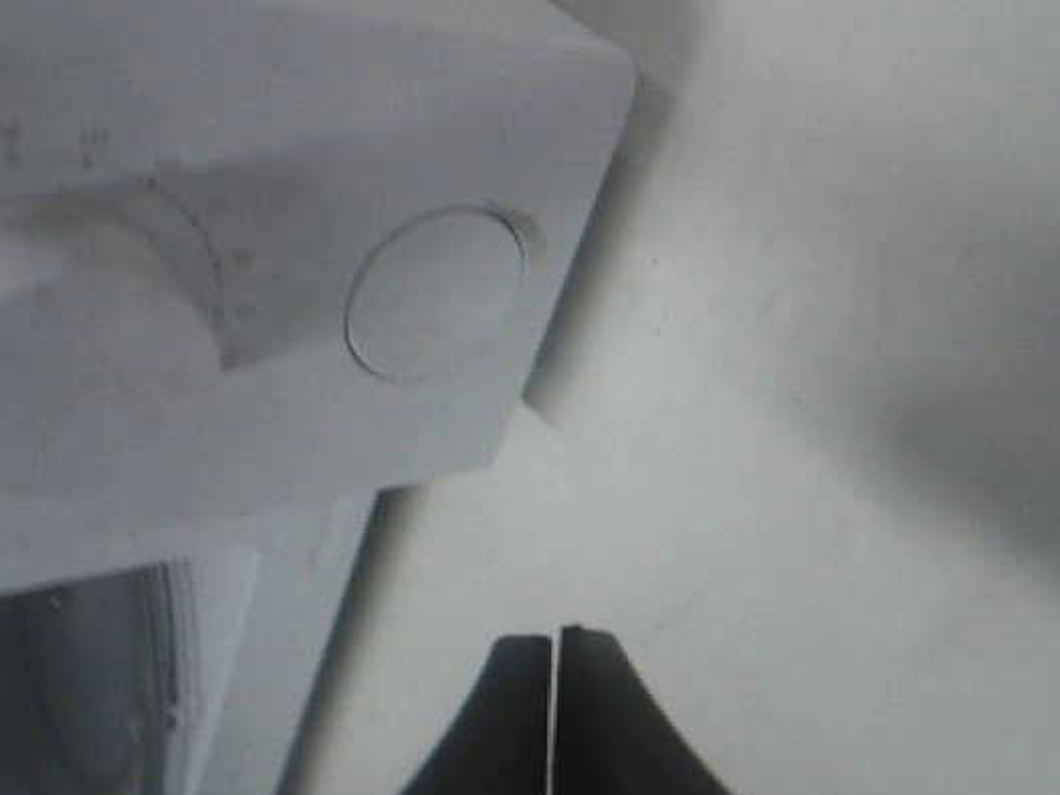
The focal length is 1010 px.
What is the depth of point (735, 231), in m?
0.181
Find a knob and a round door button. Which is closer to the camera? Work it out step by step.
Knob: at (53, 386), depth ~ 12.5 cm
Round door button: at (439, 289), depth ~ 17.3 cm
Comparison: 12.5 < 17.3
Closer to the camera: knob
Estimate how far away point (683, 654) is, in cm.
20.2
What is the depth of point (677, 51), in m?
0.187
